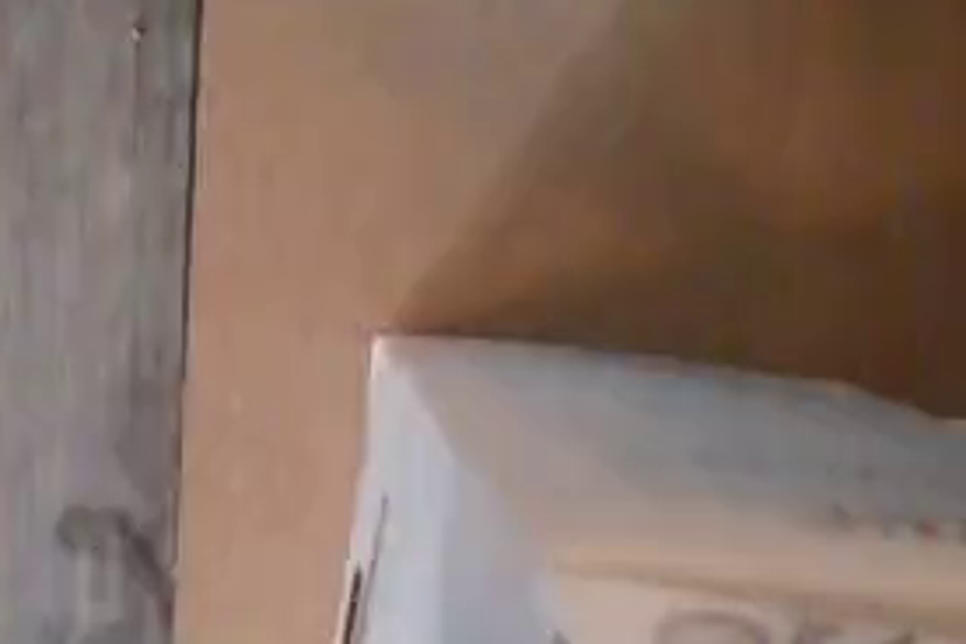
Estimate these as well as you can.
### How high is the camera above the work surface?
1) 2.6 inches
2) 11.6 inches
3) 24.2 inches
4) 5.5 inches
2

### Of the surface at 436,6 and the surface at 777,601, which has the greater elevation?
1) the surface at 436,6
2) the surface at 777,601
2

